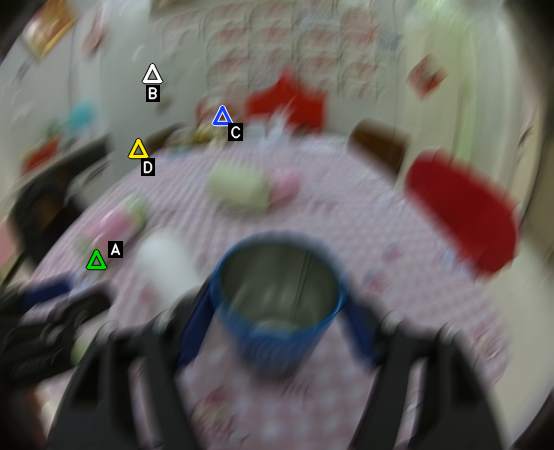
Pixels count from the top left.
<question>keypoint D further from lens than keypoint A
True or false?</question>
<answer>true</answer>
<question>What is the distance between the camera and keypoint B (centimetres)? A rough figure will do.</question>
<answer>about 94 cm</answer>
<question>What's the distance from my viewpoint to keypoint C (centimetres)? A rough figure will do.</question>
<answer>about 106 cm</answer>
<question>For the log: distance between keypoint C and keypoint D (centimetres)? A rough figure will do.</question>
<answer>about 70 cm</answer>
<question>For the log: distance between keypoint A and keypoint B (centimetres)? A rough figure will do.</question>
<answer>about 136 cm</answer>
